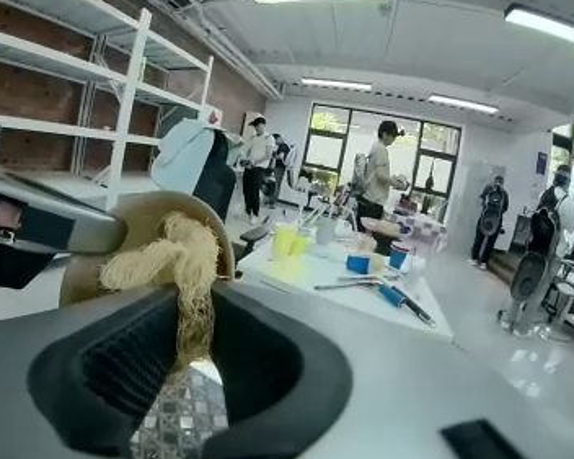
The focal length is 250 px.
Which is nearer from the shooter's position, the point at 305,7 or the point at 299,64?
the point at 305,7

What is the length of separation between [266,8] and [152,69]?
1.64m

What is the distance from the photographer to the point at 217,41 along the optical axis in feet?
8.23

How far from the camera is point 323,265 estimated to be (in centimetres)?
87.4

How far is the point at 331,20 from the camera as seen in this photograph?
2.43m

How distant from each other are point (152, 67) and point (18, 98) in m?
1.45

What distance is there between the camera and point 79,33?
1041 mm

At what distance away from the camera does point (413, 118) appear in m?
4.66

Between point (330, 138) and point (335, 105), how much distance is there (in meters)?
0.70

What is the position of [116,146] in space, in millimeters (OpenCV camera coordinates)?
(-1156, -537, 1343)

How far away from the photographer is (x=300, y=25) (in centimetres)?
261.3

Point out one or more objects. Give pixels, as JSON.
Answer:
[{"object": "bowl", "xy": [134, 222]}]

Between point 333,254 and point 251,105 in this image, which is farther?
point 251,105

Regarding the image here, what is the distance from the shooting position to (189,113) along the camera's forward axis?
7.358 feet

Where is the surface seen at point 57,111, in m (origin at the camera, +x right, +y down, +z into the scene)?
(-1.767, -0.853, 1.208)

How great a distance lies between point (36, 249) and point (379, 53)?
4214mm

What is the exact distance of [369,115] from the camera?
484.2cm

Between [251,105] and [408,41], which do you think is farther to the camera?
[251,105]
